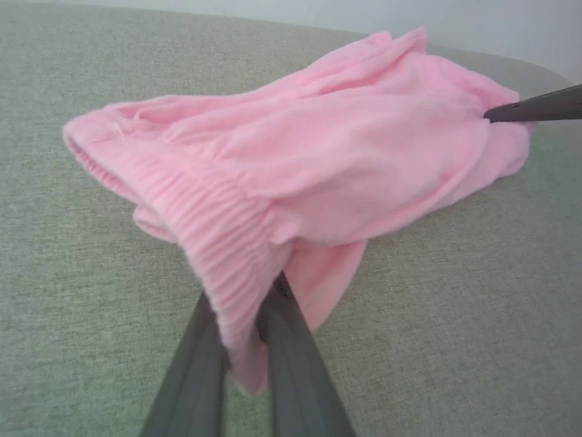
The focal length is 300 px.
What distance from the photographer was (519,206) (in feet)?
0.75

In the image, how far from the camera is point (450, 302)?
16.8cm

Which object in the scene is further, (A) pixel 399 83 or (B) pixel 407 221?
(A) pixel 399 83

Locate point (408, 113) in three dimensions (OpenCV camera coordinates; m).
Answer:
(0.070, -0.063, 0.185)

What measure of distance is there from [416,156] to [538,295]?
0.369 ft

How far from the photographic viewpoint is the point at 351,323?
0.476ft

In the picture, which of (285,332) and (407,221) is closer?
(285,332)

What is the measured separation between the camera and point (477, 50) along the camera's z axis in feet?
1.96

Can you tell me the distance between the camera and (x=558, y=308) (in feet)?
0.63

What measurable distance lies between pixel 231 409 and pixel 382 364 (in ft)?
0.23

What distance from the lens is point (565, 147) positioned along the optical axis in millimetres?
309

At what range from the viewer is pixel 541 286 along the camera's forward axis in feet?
0.65

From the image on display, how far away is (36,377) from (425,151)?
215mm

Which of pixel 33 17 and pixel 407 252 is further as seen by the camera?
pixel 33 17

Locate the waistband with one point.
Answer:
(210, 212)

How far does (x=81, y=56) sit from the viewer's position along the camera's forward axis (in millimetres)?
192

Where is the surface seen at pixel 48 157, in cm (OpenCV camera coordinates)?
(-12.4, -3.1, 13.8)

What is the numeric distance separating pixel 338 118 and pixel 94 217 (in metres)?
0.13
